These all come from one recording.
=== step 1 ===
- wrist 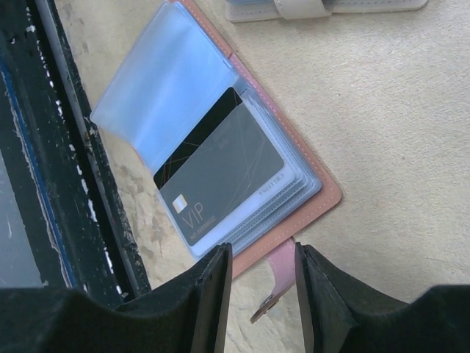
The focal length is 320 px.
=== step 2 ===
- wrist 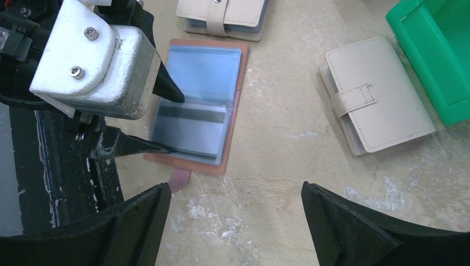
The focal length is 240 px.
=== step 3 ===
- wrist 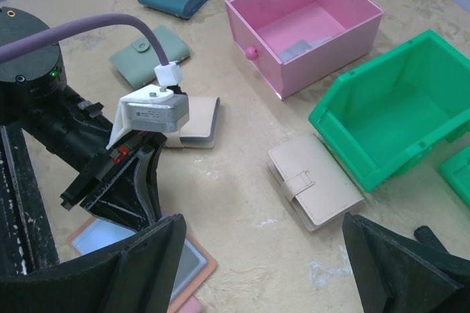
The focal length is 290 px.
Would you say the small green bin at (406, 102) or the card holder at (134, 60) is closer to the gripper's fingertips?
small green bin

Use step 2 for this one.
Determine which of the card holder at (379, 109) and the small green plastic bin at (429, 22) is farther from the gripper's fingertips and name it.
small green plastic bin

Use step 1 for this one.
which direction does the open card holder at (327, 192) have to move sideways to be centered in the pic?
left

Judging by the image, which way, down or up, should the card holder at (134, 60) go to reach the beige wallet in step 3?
down

